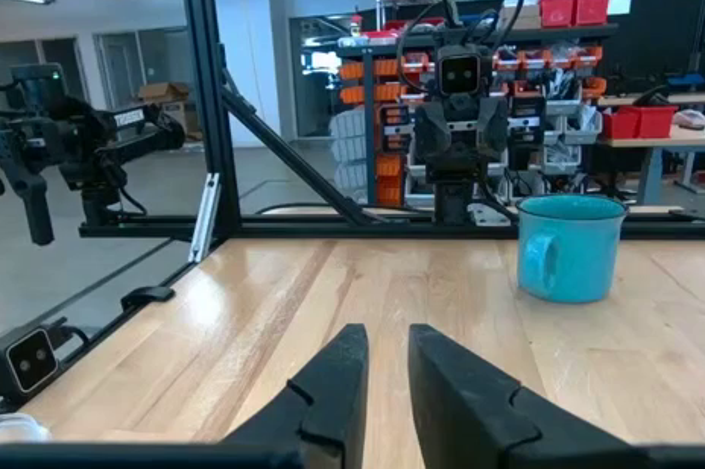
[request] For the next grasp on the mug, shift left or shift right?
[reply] right
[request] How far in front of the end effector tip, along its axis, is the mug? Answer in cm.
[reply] 36.6 cm
